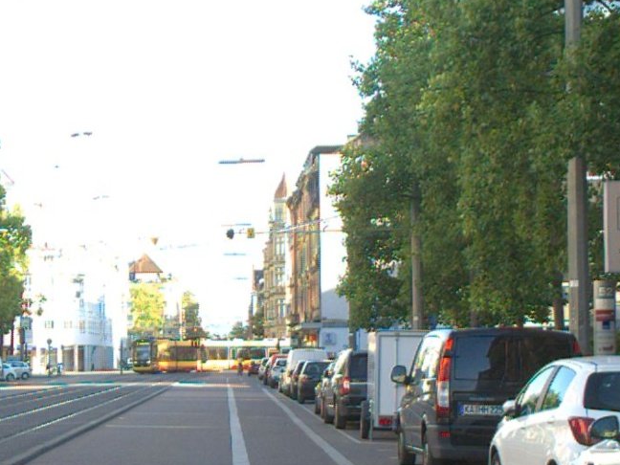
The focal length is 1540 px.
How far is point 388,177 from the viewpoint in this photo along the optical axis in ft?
175

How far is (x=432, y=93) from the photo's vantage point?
111ft

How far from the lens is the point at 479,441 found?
734 inches

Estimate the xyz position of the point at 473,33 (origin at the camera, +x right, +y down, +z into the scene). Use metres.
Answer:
(3.19, -3.76, 31.69)

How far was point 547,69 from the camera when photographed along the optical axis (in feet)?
114

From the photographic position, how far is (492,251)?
130 feet

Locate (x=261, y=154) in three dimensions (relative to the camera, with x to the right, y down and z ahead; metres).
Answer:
(-1.77, -2.66, 56.09)

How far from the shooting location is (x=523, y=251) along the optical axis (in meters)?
39.5

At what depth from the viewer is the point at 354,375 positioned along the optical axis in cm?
3461

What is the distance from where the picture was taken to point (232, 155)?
5620 cm

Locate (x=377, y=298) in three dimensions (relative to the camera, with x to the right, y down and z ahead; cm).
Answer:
(299, 281, 6975)

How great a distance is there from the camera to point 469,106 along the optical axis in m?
32.3

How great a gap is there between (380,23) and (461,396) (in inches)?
1479
